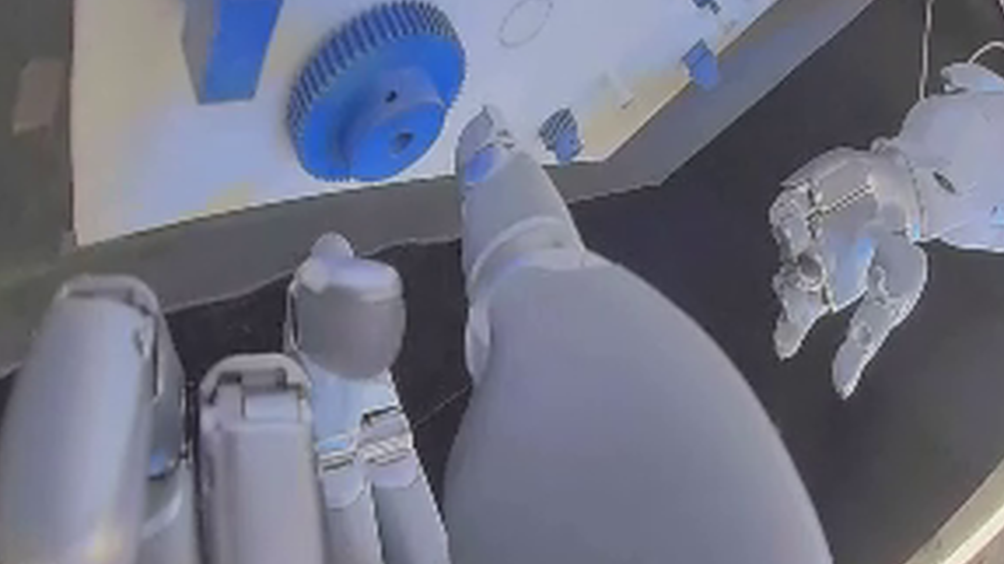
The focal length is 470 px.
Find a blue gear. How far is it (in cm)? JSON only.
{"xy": [379, 92], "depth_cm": 12.5}
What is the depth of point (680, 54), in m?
0.286
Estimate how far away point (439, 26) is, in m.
0.129
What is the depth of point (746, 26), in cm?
30.3
